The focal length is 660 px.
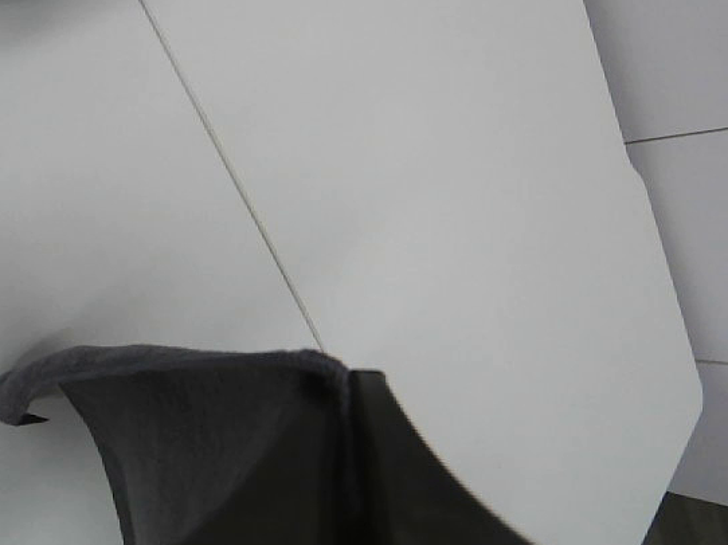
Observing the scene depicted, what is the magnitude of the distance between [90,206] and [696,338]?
0.992 meters

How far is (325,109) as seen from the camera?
0.535 meters

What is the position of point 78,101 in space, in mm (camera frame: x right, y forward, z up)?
(-173, 396, 104)

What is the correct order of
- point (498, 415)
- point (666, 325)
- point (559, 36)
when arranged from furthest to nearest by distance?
point (666, 325) → point (559, 36) → point (498, 415)

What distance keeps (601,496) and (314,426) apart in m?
0.860

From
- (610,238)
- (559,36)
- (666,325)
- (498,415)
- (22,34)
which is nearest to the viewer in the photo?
(22,34)

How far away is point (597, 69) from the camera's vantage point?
86.8cm

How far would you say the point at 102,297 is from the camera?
40.6 centimetres

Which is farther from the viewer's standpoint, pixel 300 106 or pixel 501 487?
pixel 501 487

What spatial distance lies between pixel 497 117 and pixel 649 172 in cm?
37.5

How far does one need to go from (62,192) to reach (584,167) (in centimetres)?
64.8

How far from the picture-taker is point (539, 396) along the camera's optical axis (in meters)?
0.759

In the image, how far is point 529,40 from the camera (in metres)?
0.754

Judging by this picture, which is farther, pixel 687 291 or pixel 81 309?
pixel 687 291

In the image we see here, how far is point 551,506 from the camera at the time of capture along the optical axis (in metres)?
0.775

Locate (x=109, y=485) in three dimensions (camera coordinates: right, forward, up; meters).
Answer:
(-0.155, 0.406, -0.129)

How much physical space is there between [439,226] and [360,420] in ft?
1.802

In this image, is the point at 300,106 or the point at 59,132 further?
the point at 300,106

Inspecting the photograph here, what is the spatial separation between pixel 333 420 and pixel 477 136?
2.024 ft

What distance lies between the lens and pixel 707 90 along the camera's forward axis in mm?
856

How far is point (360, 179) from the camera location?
56.3 centimetres

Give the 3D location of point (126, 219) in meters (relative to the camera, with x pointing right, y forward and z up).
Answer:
(-0.151, 0.417, 0.034)

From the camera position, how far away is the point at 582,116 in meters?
0.838
